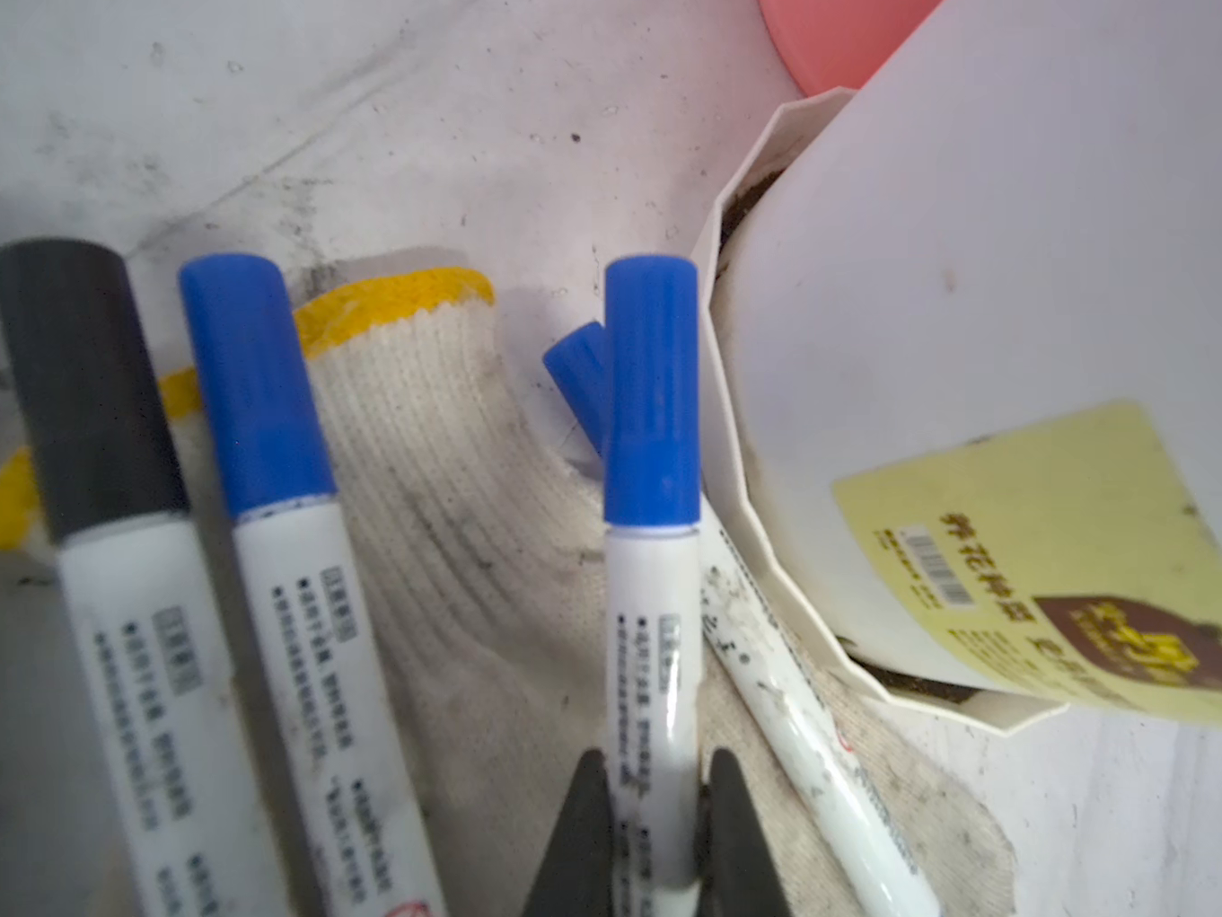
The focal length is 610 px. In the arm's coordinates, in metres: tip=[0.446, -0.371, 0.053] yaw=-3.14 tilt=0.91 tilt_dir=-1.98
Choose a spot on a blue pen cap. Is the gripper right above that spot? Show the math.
Blue pen cap: pixel (274, 464)
Going straight down, the gripper lands at: (657, 794)
Gap right in the picture ≈ -0.059 m
Gap up in the picture ≈ 0.042 m
Picture right, in the arm's axes = (cos(yaw), sin(yaw)) = (cos(-3.14), sin(-3.14)) = (-1.000, -0.002)
Picture up, in the arm's axes = (-sin(yaw), cos(yaw)) = (0.002, -1.000)
Move = gap right × picture right + gap up × picture up = -0.059 × (-1.000, -0.002) + 0.042 × (0.002, -1.000) = (0.059, -0.042) m
Target = tip + move = (0.446, -0.371) + (0.059, -0.042) = (0.505, -0.413) m
Length of the move = √(0.059² + (-0.042)²) = 0.072 m
Lined up (within 0.02 m)? 0.072 ≥ 0.02, so no
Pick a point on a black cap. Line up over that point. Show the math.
Black cap: pixel (106, 464)
Going straight down, the gripper lands at: (657, 794)
Gap right in the picture ≈ -0.076 m
Gap up in the picture ≈ 0.039 m
Picture right, in the arm's axes = (cos(yaw), sin(yaw)) = (cos(-3.14), sin(-3.14)) = (-1.000, -0.002)
Picture up, in the arm's axes = (-sin(yaw), cos(yaw)) = (0.002, -1.000)
Move = gap right × picture right + gap up × picture up = -0.076 × (-1.000, -0.002) + 0.039 × (0.002, -1.000) = (0.076, -0.039) m
Target = tip + move = (0.446, -0.371) + (0.076, -0.039) = (0.522, -0.410) m
Length of the move = √(0.076² + (-0.039)²) = 0.085 m
Lined up before the move (within 0.02 m)? 0.085 ≥ 0.02, so no
